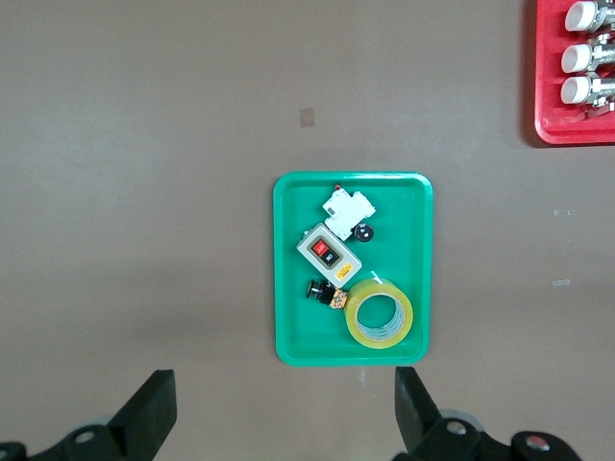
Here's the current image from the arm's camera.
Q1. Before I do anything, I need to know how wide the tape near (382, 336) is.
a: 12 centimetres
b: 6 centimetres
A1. a: 12 centimetres

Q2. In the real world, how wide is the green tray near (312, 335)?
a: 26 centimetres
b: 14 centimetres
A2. a: 26 centimetres

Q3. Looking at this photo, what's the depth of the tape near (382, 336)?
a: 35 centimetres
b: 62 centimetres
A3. b: 62 centimetres

